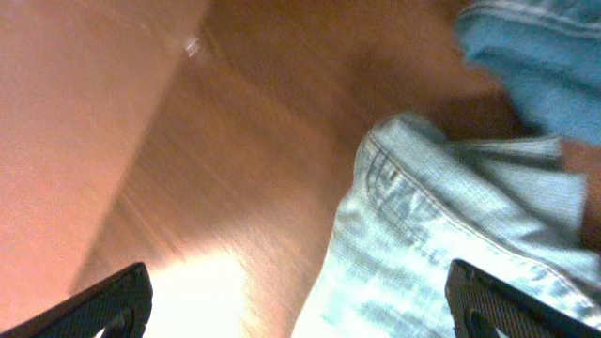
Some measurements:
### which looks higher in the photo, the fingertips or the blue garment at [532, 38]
The blue garment at [532, 38] is higher in the photo.

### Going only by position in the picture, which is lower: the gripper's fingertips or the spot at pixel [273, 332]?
The spot at pixel [273, 332] is lower in the picture.

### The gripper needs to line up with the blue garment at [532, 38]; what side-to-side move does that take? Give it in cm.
About 13.2 cm right, I think.

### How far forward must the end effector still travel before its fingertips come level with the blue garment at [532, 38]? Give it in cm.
That'd be 11.6 cm.

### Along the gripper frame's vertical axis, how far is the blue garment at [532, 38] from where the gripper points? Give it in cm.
Move 6.4 cm up.

